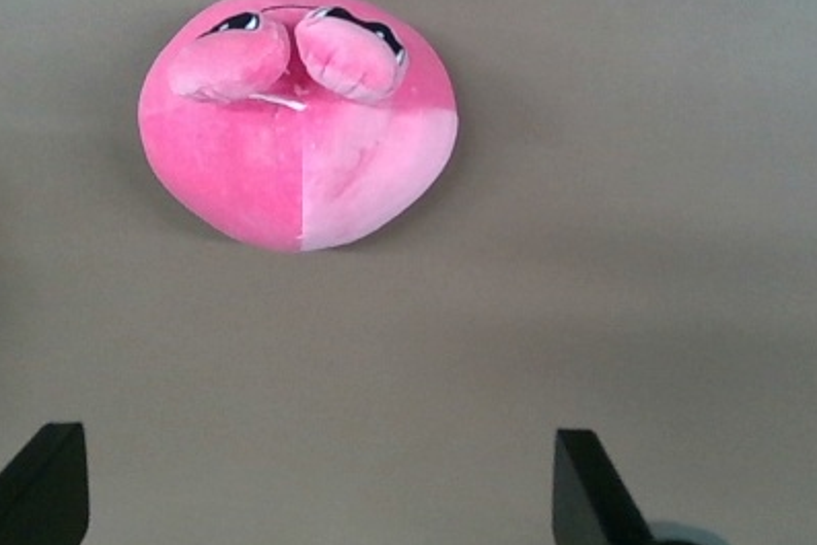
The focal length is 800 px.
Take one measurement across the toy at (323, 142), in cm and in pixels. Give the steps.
Real span: about 17.0 cm
Opposite edges: (197, 16), (395, 214)
Apparent span = sqrt((395 - 197)^2 + (214 - 16)^2) = 280 px
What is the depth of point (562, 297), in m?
0.570
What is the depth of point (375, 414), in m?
0.579
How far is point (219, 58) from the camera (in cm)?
39.7
